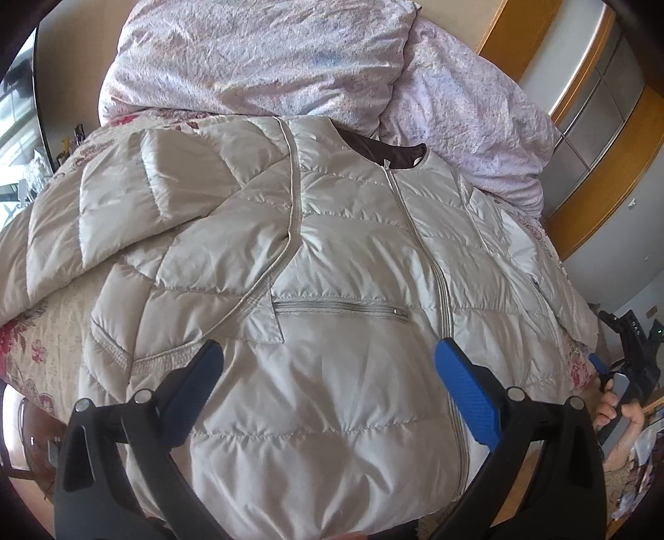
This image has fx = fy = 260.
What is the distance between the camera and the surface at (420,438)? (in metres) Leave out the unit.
0.157
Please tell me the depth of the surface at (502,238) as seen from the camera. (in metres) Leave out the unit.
0.379
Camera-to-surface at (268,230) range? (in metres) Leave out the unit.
0.220
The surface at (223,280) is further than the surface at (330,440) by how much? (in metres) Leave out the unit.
0.047
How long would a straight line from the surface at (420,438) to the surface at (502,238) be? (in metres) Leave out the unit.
0.375
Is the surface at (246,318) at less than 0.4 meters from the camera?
yes
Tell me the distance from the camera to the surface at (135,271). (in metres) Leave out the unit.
0.169
